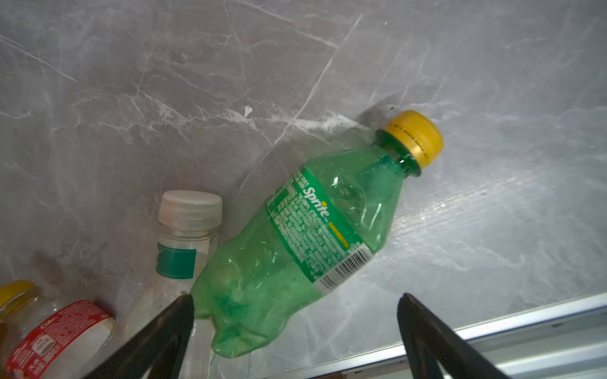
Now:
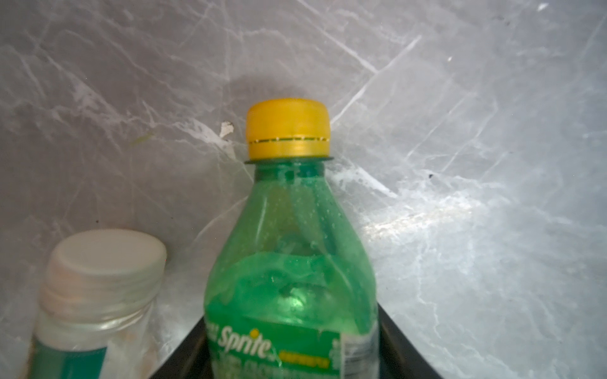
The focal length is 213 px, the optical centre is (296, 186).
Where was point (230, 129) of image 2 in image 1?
[250, 110]
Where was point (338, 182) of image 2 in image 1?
[326, 128]
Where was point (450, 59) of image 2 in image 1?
[386, 23]
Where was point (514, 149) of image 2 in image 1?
[451, 72]
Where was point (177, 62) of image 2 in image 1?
[213, 76]
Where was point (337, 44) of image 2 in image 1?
[308, 36]
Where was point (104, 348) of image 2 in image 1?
[194, 251]
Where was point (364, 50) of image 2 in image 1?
[325, 34]
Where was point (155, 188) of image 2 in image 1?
[210, 160]
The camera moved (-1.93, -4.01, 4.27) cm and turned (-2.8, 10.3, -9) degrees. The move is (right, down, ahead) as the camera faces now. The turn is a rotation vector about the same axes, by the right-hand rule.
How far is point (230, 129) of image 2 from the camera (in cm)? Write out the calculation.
Same point in image 1: (250, 110)
Lens distortion: small
With the camera's turn undone = (250, 110) rotated by (2.8, -10.3, 9) degrees = (221, 84)
Parallax in y = 84 - 129 = -45 px
Pixels from centre = 84 - 186 = -102 px
Depth = (focal length * move down - pixels from centre * move ahead) / parallax = (213 * (-4.01) - (-102) * 4.27) / (-45) = (-854.13 - (-435.54)) / (-45) = -418.59 / (-45) = 9.3 cm
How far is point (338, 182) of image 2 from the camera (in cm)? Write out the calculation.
Same point in image 1: (326, 128)
Lens distortion: small
With the camera's turn undone = (326, 128) rotated by (2.8, -10.3, 9) degrees = (297, 120)
Parallax in y = 120 - 182 = -62 px
Pixels from centre = 120 - 186 = -66 px
Depth = (focal length * move down - pixels from centre * move ahead) / parallax = (213 * (-4.01) - (-66) * 4.27) / (-62) = (-854.13 - (-281.82)) / (-62) = -572.31 / (-62) = 9.2 cm
